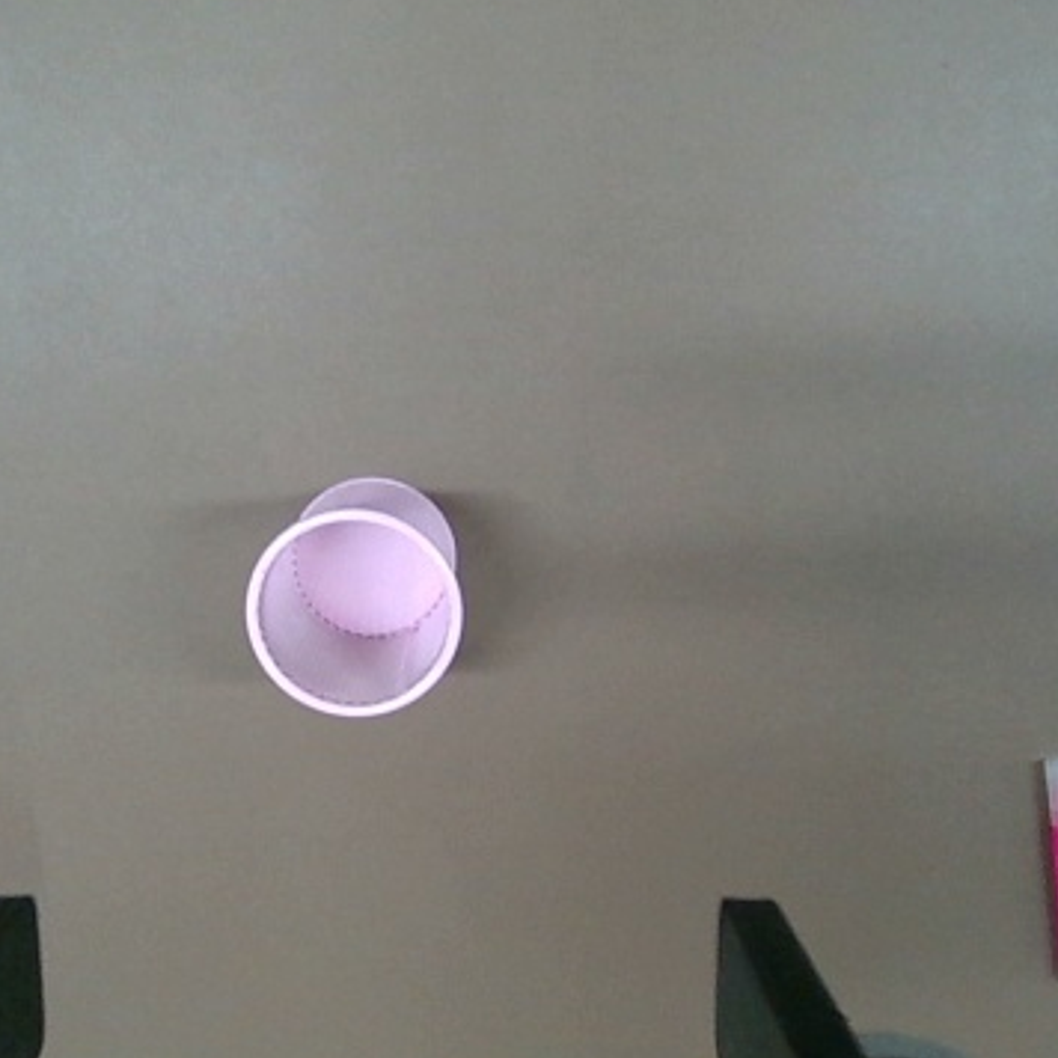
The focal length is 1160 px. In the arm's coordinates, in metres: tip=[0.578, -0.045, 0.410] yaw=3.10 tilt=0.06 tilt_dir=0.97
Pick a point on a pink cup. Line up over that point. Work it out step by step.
Pink cup: pixel (355, 598)
Spot straight below the gripper: (453, 576)
Gap right in the picture ~ -0.052 m
Gap up in the picture ~ -0.026 m
Picture right, in the arm's axes = (cos(yaw), sin(yaw)) = (cos(3.10), sin(3.10)) = (-0.999, 0.042)
Picture up, in the arm's axes = (-sin(yaw), cos(yaw)) = (-0.042, -0.999)
Move = gap right * picture right + gap up * picture up = -0.052 * (-0.999, 0.042) + (-0.026) * (-0.042, -0.999) = (0.053, 0.024) m
Goal = tip + move = (0.578, -0.045) + (0.053, 0.024) = (0.631, -0.021) m
Length of the move = sqrt(0.053**2 + 0.024**2) = 0.058 m
Lined up before moving (within 0.02 m)? 0.058 >= 0.02, so no
